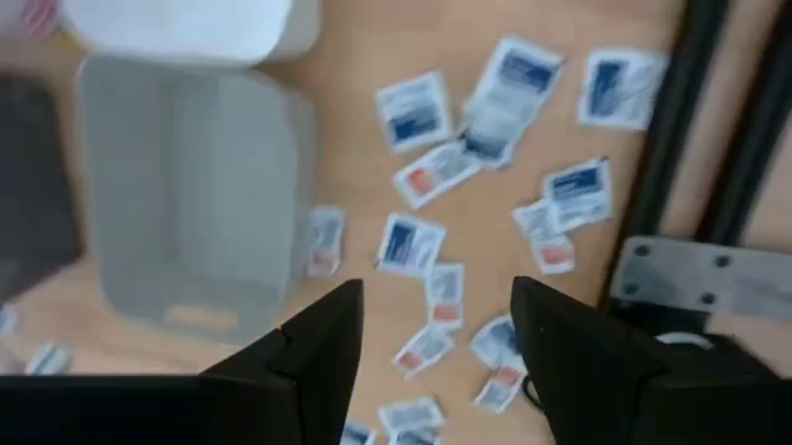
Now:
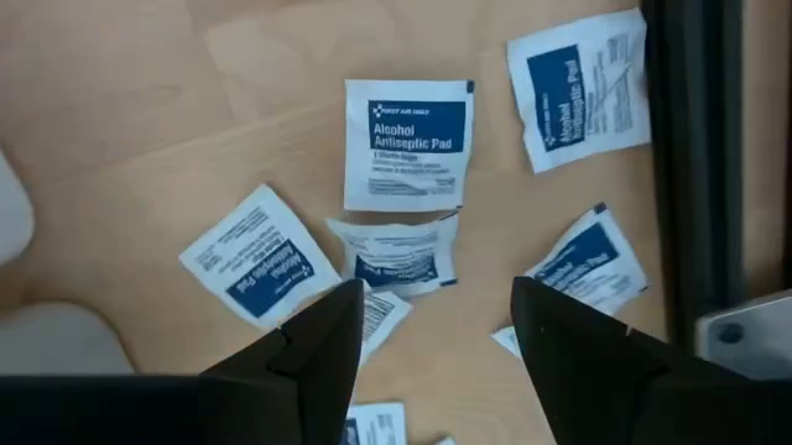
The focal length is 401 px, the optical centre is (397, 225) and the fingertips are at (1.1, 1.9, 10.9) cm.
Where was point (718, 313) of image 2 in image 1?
[640, 237]
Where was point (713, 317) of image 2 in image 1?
[637, 237]
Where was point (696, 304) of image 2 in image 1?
[632, 233]
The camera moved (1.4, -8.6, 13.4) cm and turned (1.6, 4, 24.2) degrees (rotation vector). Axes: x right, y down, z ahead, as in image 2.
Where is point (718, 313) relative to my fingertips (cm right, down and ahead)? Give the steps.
Same point in image 1: (640, 237)
Lens distortion: small
With the camera's turn undone = (640, 237) rotated by (-1.6, -4, -24.2) degrees = (590, 156)
Shift in y = 156 - 313 = -157 px
Pixels from centre = 156 - 225 = -69 px
Depth = (focal length · move down - pixels from centre · move ahead) / shift = (401 · (-8.6) - (-69) · 13.4) / (-157) = (-3448.6 - (-924.6)) / (-157) = -2524 / (-157) = 16.1 cm
Right of the camera ≈ 13.1 cm
Down from the camera ≈ 3.6 cm
Offset = (right, down, depth) - fingertips = (13.1, 3.6, 16.1) - (1.1, 1.9, 10.9) = (12.0, 1.7, 5.2) cm
Would the fingertips close on that exact spot? no
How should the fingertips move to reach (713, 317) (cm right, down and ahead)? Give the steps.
Same point in image 1: (637, 237)
Lens distortion: small
With the camera's turn undone = (637, 237) rotated by (-1.6, -4, -24.2) degrees = (588, 157)
Shift in y = 157 - 317 = -160 px
Pixels from centre = 157 - 225 = -68 px
Depth = (focal length · move down - pixels from centre · move ahead) / shift = (401 · (-8.6) - (-68) · 13.4) / (-160) = (-3448.6 - (-911.2)) / (-160) = -2537.4 / (-160) = 15.9 cm
Right of the camera ≈ 12.7 cm
Down from the camera ≈ 3.7 cm
Offset = (right, down, depth) - fingertips = (12.7, 3.7, 15.9) - (1.1, 1.9, 10.9) = (11.6, 1.8, 5.0) cm
Would the fingertips close on that exact spot? no
